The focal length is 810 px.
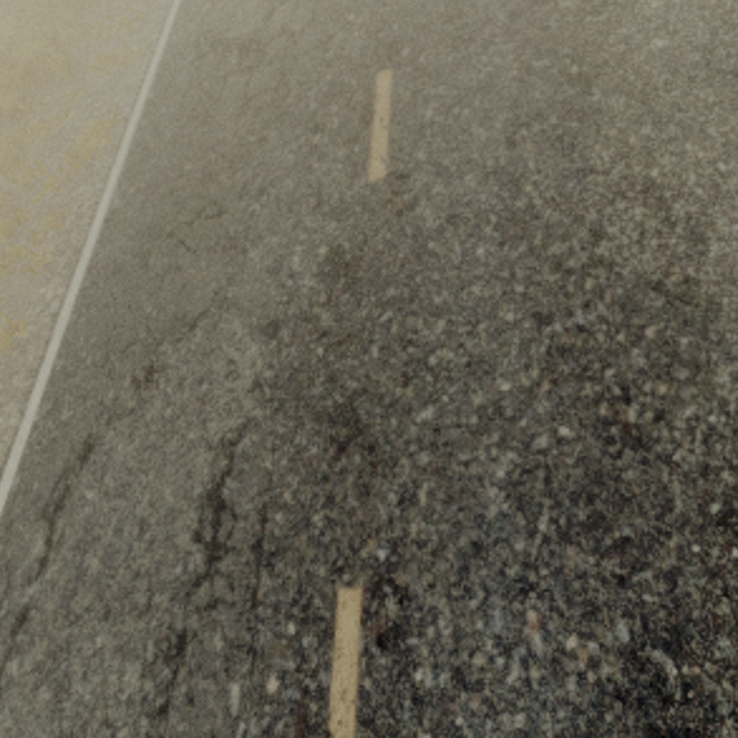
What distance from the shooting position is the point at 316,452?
623cm

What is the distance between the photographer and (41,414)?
7.82 m

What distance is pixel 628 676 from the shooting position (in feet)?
15.2

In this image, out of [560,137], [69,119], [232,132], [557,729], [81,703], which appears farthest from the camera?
[69,119]

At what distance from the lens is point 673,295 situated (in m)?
5.98

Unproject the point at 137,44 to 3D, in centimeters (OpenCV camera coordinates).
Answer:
(-361, -503, 1220)

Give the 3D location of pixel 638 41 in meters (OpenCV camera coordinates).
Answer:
(2.53, -3.11, 7.73)

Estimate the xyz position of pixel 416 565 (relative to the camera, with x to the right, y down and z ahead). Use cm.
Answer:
(30, 130, 542)

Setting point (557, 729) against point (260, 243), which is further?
point (260, 243)

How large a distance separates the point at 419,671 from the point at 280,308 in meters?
3.50

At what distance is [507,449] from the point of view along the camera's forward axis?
5.68 meters

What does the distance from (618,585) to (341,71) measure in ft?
21.6

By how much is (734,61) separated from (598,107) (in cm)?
118

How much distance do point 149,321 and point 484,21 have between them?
15.8 ft

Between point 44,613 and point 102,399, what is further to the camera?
point 102,399

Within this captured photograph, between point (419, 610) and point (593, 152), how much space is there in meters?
4.22

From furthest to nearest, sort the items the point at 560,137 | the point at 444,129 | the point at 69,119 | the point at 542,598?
the point at 69,119
the point at 444,129
the point at 560,137
the point at 542,598

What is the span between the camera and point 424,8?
929 cm

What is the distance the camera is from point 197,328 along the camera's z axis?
758 centimetres

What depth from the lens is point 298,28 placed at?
10108 mm

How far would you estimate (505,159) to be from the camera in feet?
24.2

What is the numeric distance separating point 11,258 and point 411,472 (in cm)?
652

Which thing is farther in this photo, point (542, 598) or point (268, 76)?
point (268, 76)
